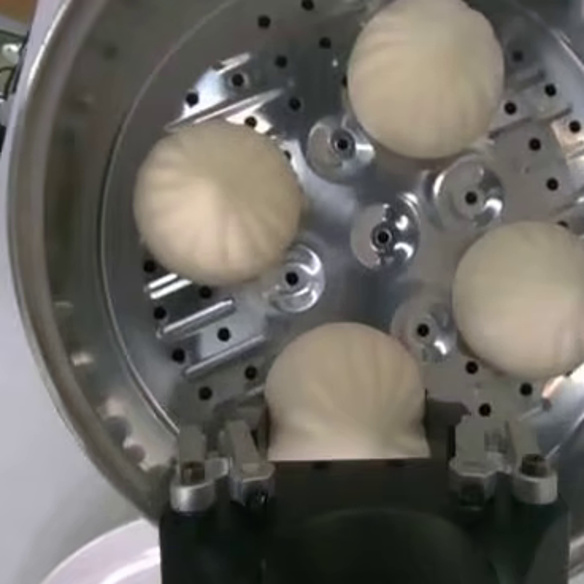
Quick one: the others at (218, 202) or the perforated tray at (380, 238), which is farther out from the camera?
I think the perforated tray.
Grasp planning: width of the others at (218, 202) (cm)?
7.3cm or so.
